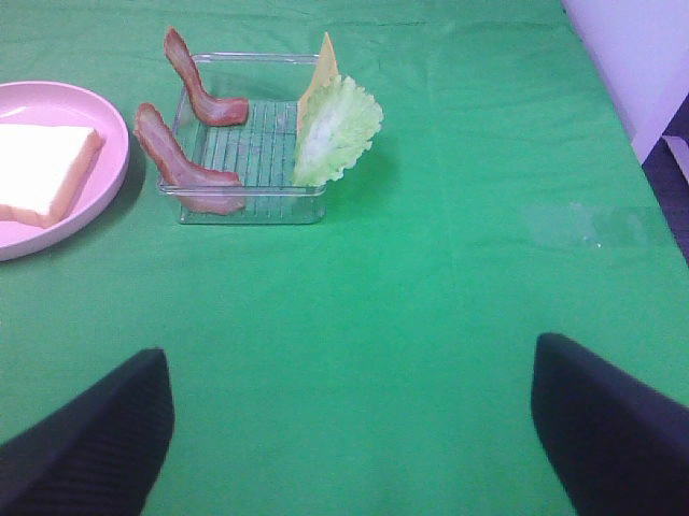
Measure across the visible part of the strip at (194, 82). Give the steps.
Real size ≈ 9.1 cm
Edge pixels: (163, 51), (237, 123)
Apparent size = sqrt((237 - 163)^2 + (123 - 51)^2) = 103 px
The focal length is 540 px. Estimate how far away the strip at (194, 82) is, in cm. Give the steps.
Distance = focal length * real size / apparent size = 540 * 9.1 / 103 = 47.7 cm
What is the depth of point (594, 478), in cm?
9.7
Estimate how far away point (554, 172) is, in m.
0.512
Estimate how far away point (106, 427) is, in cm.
8.9
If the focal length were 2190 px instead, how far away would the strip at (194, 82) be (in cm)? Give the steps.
Distance = focal length * real size / apparent size = 2190 * 9.1 / 103 = 193.5 cm
